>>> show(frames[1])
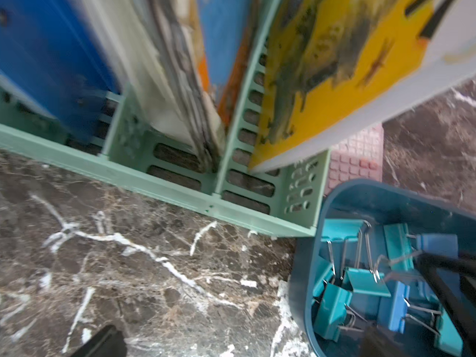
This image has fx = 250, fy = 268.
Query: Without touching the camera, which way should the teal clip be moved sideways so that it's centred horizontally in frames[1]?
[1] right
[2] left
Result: [2]
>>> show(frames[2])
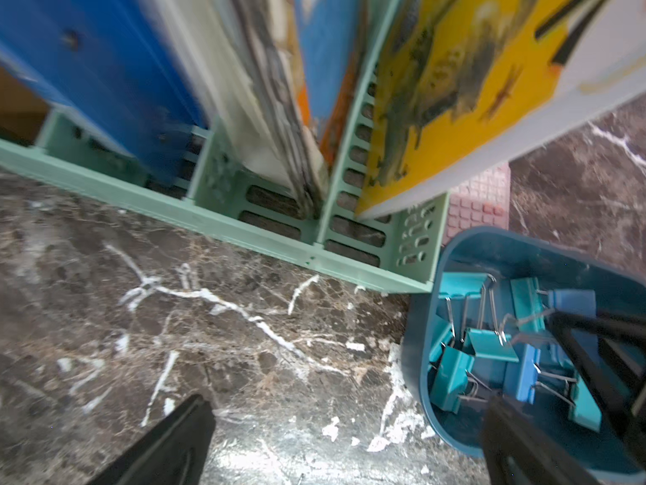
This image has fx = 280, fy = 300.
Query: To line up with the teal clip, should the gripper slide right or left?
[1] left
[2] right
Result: [2]
